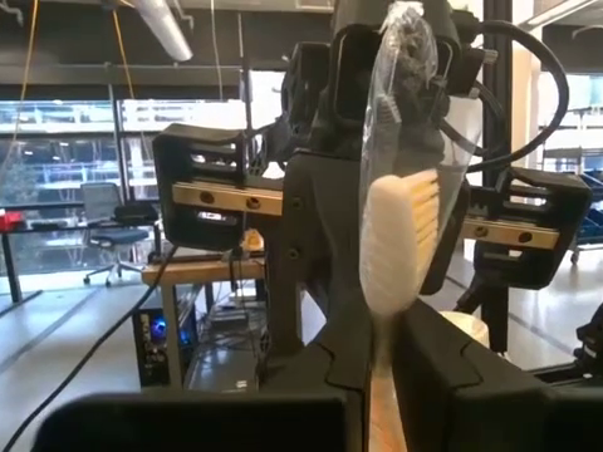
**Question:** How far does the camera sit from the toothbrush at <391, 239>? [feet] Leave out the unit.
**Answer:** 0.3

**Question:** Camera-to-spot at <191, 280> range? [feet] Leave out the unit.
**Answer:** 6.2

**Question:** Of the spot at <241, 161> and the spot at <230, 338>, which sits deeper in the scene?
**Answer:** spot at <230, 338>

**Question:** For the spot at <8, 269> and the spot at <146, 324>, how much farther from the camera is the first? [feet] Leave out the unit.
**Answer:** 6.7

